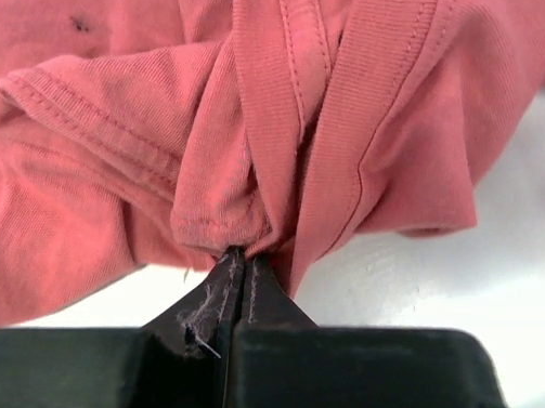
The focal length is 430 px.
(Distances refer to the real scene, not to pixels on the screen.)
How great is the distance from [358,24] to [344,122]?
0.073 feet

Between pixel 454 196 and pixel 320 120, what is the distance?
4.0cm

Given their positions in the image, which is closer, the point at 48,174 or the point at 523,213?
the point at 48,174

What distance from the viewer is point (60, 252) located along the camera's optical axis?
13.8cm

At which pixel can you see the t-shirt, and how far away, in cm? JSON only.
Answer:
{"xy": [274, 135], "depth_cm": 10.4}

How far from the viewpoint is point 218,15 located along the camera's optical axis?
132 millimetres

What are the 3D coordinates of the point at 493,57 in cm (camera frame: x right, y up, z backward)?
(5.4, 3.6, -10.5)

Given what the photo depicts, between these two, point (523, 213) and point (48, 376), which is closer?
point (48, 376)

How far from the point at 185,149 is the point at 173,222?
0.020 m

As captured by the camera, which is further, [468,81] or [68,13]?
[68,13]

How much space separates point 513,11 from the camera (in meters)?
0.110

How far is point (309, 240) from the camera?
0.364 ft

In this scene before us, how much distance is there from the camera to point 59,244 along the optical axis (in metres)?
0.137

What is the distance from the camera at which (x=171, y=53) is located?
12.4 centimetres

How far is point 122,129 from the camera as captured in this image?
4.64 inches

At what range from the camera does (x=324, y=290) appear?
16.2 centimetres

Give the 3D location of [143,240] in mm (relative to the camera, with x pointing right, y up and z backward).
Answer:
(-43, -12, -141)

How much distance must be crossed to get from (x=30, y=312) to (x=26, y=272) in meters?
0.015
